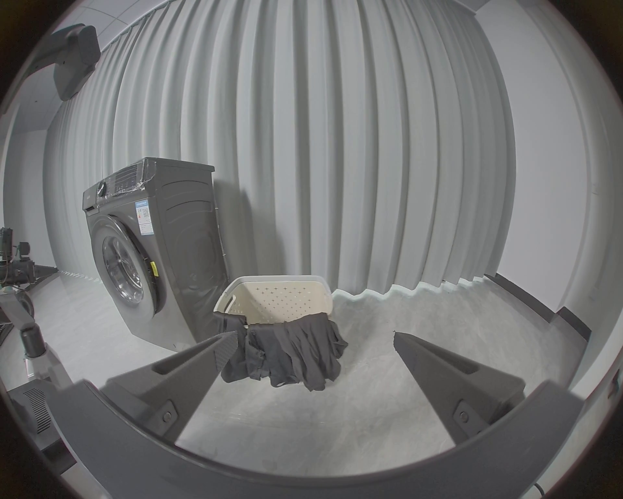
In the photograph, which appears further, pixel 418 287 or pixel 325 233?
pixel 418 287

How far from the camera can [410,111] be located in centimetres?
76.7

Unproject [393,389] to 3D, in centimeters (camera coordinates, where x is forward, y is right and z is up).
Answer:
(50.3, 32.0, -55.1)

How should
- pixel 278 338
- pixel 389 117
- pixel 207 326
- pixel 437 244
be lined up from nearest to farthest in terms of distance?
pixel 278 338 < pixel 207 326 < pixel 389 117 < pixel 437 244

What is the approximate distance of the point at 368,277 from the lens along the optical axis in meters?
1.12

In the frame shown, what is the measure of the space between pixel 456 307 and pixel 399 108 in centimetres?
130.3

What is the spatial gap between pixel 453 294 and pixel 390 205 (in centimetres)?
88.3

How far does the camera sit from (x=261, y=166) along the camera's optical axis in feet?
2.81

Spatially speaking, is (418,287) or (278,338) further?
(418,287)

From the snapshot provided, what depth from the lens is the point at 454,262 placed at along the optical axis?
1.06 metres

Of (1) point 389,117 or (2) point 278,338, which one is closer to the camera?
(2) point 278,338

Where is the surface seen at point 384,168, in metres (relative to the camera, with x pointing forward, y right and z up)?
(0.877, 0.424, 0.467)

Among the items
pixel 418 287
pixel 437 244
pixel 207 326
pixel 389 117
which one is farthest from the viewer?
pixel 418 287

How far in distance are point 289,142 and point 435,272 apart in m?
1.31

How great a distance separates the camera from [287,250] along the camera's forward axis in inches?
40.84

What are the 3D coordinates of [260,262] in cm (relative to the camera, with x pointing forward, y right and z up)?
(100.8, -31.4, -8.1)

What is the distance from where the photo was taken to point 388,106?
0.74 meters

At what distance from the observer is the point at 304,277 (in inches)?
27.35

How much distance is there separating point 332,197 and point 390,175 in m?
0.37

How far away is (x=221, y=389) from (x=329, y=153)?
1.19 metres

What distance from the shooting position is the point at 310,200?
3.149ft

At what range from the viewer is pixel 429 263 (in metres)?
1.10

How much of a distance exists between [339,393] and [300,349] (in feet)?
0.98
